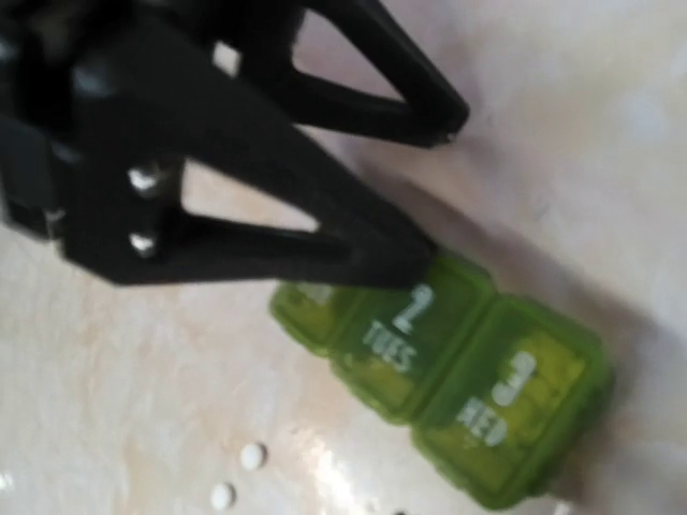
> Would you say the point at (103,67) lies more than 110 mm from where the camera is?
no
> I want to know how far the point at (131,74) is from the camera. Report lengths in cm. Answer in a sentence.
The point at (131,74) appears at a camera distance of 8.6 cm.
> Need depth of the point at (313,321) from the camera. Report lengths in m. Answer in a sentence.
The distance between the lens and the point at (313,321) is 0.143 m.
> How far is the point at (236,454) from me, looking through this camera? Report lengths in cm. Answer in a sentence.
Relative to the camera, the point at (236,454) sits at a depth of 17.6 cm.
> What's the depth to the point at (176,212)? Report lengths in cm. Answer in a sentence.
The point at (176,212) has a depth from the camera of 12.8 cm.
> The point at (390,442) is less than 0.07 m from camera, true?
no
